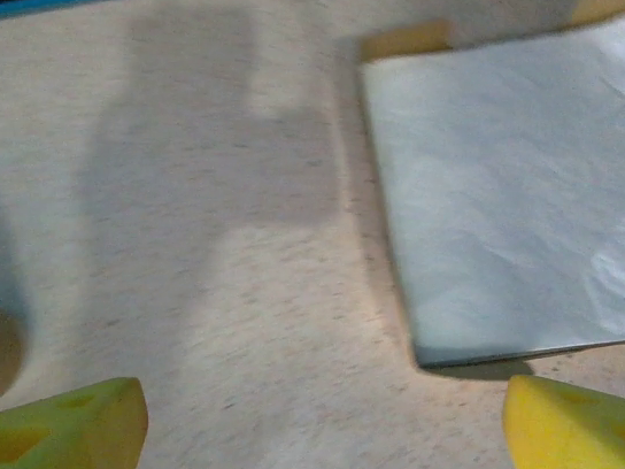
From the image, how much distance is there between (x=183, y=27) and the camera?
1.238 feet

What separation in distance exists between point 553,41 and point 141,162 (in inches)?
12.01

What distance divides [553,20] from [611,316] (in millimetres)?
226

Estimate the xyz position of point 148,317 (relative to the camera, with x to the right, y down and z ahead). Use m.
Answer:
(-0.115, 0.058, 0.315)

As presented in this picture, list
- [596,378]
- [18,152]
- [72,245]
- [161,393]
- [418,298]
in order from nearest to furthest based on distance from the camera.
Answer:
[418,298], [596,378], [161,393], [72,245], [18,152]

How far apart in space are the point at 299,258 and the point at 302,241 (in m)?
0.012

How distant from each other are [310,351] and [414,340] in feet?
0.265

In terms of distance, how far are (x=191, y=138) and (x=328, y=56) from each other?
124 millimetres

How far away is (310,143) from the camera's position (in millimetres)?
334

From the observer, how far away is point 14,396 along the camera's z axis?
1.026ft

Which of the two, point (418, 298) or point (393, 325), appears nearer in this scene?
point (418, 298)

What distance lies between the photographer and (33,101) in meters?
0.377

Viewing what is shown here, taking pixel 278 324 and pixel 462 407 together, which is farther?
pixel 278 324

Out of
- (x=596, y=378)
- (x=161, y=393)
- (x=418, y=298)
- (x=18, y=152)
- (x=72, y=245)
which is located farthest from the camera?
(x=18, y=152)

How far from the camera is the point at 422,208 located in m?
0.263

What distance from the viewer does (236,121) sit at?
347 mm

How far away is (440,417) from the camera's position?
274 mm

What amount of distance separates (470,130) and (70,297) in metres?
0.300

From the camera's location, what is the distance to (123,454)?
85 mm

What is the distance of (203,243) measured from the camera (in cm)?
32.4

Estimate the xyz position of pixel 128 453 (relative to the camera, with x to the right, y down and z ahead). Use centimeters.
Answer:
(-3.6, 4.3, 8.7)

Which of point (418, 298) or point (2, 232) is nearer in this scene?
point (418, 298)

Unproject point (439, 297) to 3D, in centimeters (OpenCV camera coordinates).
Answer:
(6.9, 3.4, 24.4)
